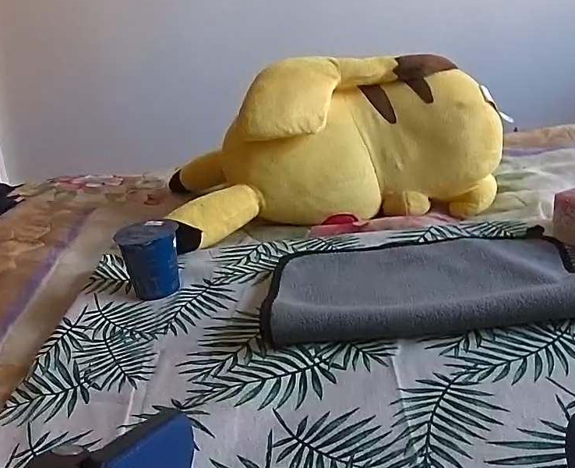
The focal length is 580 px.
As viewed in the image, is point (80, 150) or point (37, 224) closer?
point (37, 224)

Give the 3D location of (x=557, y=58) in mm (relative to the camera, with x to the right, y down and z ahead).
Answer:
(814, -563, 1605)

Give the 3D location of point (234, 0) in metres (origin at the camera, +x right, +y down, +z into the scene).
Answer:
(-0.176, -0.690, 1.625)

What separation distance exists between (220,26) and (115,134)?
476mm

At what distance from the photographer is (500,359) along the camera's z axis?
1.309ft

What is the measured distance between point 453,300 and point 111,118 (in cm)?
155.8

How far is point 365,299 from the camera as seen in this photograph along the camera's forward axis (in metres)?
0.49

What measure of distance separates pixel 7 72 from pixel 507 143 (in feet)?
5.17

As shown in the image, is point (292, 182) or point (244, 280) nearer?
point (244, 280)

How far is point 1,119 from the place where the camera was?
178.8 cm

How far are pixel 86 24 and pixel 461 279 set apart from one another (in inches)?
61.89

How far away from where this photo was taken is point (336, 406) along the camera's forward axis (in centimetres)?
37.7

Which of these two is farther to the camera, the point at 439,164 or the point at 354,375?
the point at 439,164

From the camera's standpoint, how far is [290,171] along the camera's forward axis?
716mm

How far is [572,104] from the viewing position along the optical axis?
1.65 m

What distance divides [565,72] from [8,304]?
5.443ft

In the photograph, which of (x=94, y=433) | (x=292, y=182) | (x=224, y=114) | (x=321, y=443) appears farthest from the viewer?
(x=224, y=114)

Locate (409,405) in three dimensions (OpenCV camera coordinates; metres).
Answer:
(0.080, 0.114, 0.369)

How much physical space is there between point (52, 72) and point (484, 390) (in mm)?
1746

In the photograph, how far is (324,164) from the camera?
718 millimetres

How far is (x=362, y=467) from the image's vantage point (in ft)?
1.05

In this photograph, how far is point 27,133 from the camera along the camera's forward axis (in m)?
1.81

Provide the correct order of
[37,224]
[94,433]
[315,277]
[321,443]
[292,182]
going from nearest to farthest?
[321,443], [94,433], [315,277], [292,182], [37,224]
